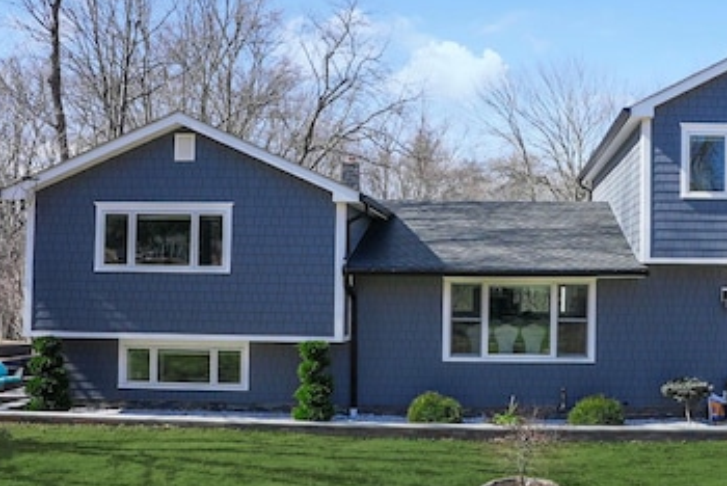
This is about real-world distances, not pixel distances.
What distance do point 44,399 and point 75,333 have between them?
1.20 m

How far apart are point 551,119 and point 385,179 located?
26.6 ft

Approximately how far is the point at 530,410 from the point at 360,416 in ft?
9.85

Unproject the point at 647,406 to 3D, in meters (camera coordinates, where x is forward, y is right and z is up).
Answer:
(13.71, 5.01, -2.89)

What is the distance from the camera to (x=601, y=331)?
13.9m

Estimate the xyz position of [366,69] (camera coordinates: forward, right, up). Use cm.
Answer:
(2975, 17, 639)

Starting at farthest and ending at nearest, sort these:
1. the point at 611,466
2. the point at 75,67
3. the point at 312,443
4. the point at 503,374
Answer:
the point at 75,67
the point at 503,374
the point at 312,443
the point at 611,466

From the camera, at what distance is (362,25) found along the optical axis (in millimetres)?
29737

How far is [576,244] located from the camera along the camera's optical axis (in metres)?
14.8

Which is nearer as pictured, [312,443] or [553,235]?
[312,443]

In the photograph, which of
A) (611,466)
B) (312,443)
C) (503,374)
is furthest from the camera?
(503,374)

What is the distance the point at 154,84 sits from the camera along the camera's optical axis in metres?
28.1

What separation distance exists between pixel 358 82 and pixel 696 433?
67.9 ft

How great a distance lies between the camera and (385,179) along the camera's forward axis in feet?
114

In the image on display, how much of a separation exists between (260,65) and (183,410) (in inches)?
691

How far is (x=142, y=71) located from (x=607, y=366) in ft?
63.5

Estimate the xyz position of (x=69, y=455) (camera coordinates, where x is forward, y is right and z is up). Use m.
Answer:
(11.25, -3.83, -2.82)

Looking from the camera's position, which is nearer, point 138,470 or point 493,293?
point 138,470

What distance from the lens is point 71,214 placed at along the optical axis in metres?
15.0

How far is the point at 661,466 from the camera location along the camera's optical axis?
1019cm

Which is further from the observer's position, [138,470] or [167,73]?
[167,73]

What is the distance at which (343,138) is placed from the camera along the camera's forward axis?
28580 mm

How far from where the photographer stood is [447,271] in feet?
45.9
